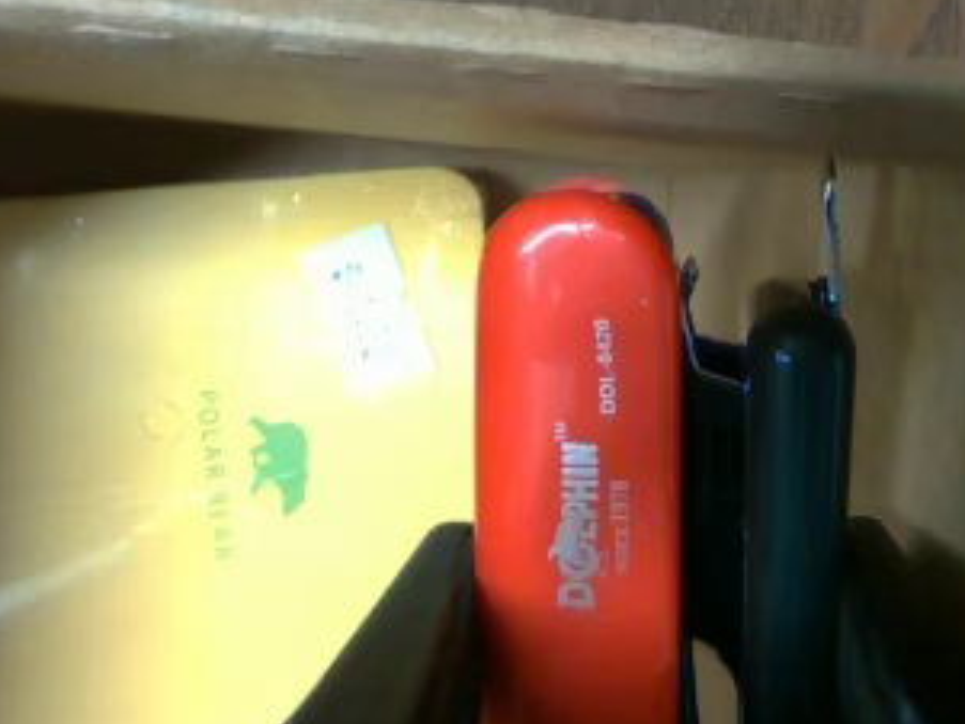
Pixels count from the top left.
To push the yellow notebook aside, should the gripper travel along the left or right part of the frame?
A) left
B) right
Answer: A)
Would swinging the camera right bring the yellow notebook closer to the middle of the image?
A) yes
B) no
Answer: B)
